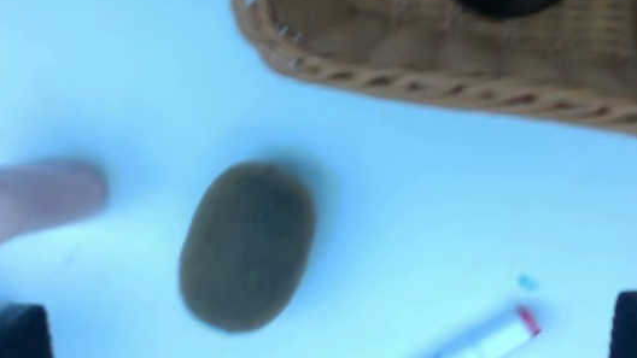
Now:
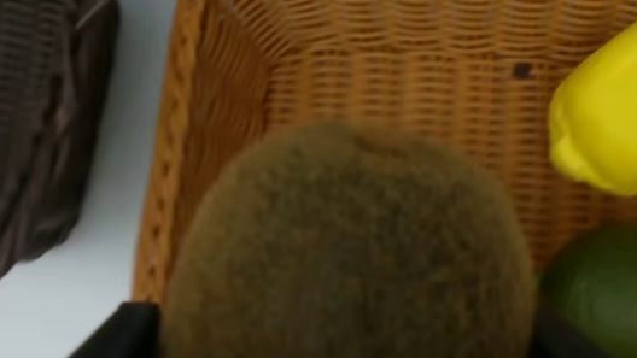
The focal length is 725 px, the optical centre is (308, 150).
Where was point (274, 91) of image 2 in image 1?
out of view
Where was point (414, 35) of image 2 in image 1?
out of view
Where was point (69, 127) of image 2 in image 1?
out of view
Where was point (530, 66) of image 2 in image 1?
out of view
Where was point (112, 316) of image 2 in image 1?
on the gripper
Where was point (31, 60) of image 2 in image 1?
out of view
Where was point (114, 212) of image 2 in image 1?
out of view
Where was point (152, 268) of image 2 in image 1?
out of view
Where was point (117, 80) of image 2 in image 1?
out of view
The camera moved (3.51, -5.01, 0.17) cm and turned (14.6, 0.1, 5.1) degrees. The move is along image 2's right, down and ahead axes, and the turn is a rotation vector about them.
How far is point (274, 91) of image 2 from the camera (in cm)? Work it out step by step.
Match in image 1: out of view, so can't triangulate
Depth ≈ 36.2 cm
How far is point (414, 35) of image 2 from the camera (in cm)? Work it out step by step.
Match in image 1: out of view, so can't triangulate
Depth ≈ 35.0 cm
